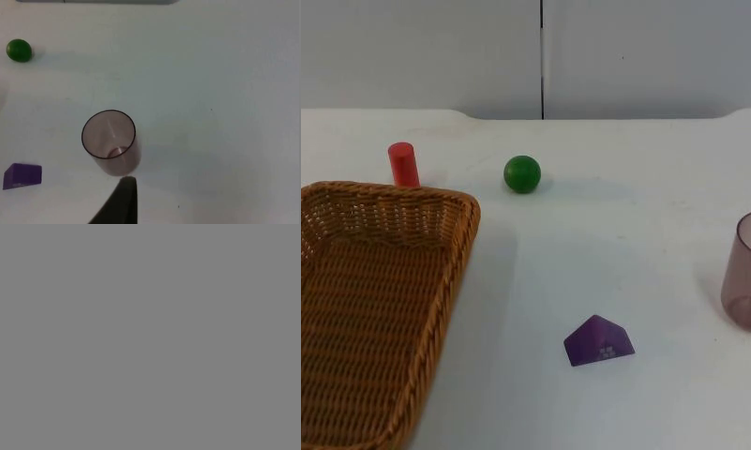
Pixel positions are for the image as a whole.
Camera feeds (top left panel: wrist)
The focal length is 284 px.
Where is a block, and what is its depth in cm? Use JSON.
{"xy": [23, 175], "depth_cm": 42.0}
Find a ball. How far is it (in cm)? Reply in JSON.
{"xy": [19, 50], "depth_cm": 53.7}
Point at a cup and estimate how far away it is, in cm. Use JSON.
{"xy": [110, 140], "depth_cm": 43.4}
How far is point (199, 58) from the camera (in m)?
0.534
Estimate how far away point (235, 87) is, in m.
0.495
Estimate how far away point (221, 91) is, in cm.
49.2
